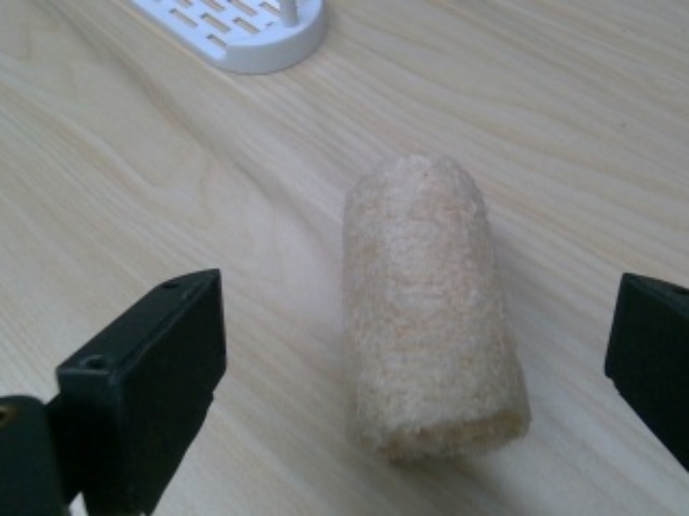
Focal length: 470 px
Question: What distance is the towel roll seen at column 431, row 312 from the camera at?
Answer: 117mm.

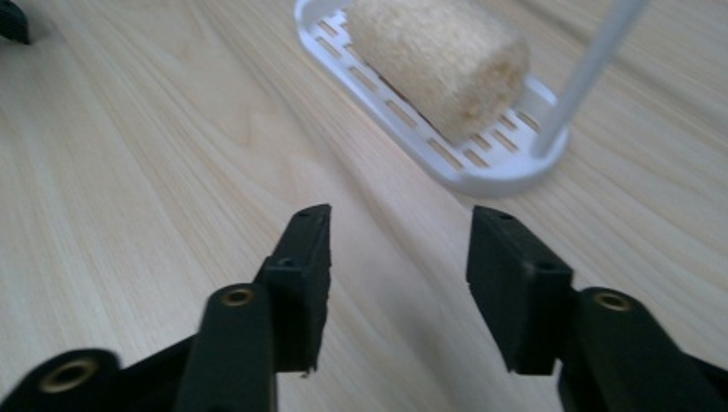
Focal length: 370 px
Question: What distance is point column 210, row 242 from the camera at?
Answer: 165mm.

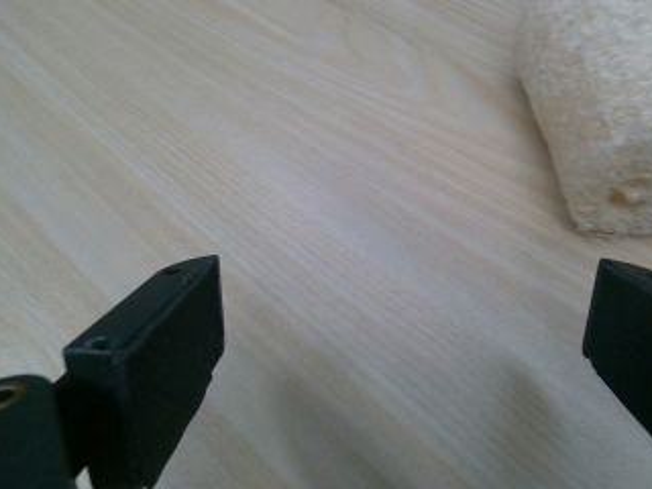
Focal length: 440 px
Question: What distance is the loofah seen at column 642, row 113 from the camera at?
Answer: 98mm.

